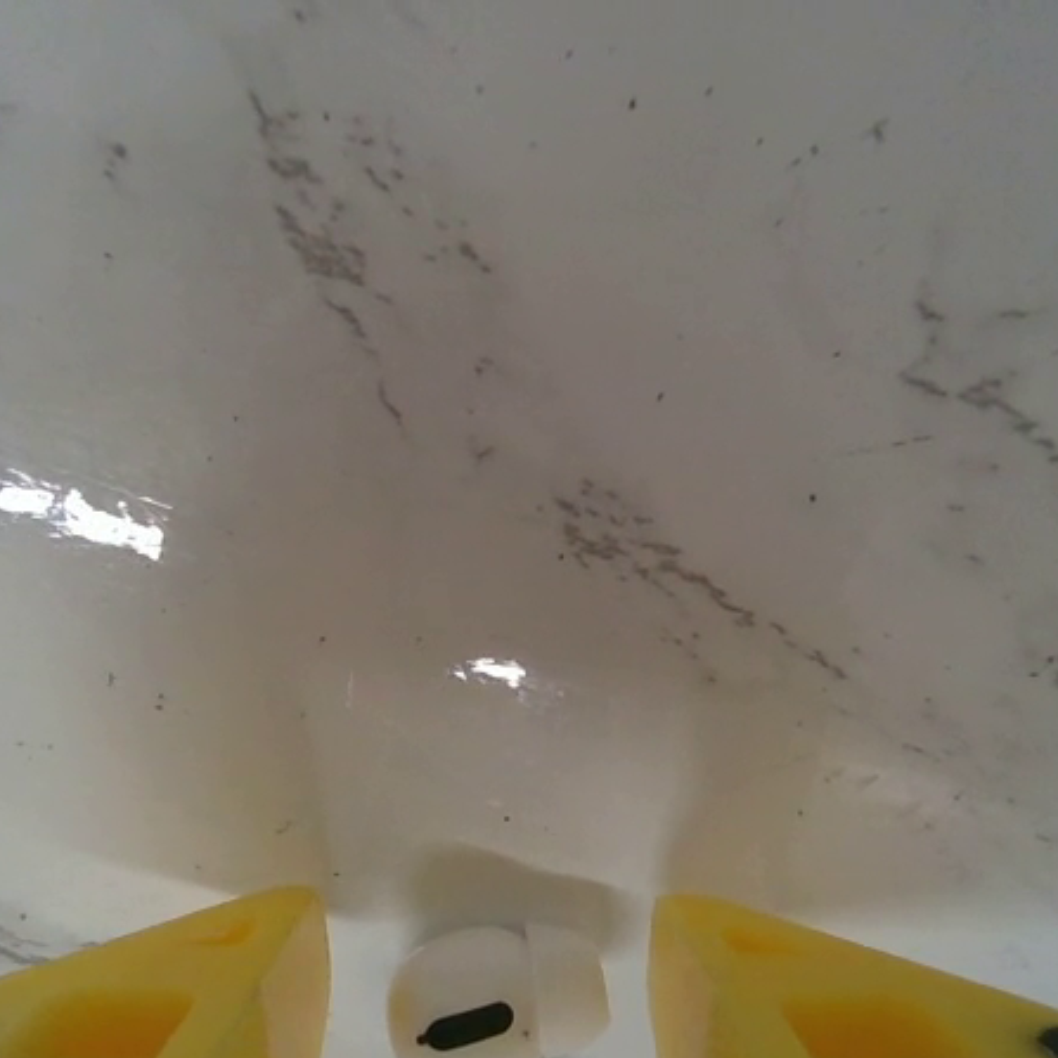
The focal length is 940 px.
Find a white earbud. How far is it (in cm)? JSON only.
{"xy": [491, 1016], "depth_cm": 8.6}
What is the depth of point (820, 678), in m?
0.08
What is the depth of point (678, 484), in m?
0.07
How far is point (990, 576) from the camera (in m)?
0.08
